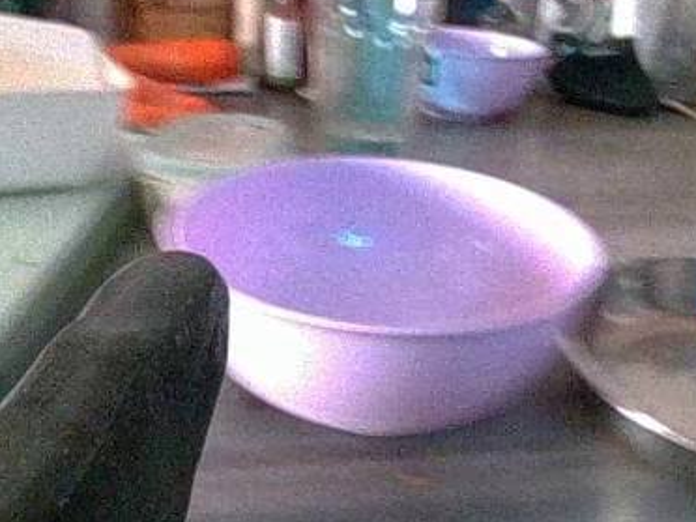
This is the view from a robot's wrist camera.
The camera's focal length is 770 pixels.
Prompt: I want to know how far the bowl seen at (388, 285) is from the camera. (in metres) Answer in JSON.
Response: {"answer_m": 0.30}

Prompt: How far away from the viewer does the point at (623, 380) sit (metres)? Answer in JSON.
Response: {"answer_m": 0.28}

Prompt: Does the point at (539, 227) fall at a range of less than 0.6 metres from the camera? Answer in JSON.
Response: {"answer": true}

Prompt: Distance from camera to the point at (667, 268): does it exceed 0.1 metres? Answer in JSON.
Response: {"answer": true}

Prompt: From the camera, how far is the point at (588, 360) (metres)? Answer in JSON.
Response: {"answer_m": 0.25}

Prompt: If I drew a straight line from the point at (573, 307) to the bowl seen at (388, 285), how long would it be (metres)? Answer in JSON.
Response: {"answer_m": 0.09}

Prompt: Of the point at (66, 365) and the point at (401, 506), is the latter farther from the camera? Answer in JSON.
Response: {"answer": true}

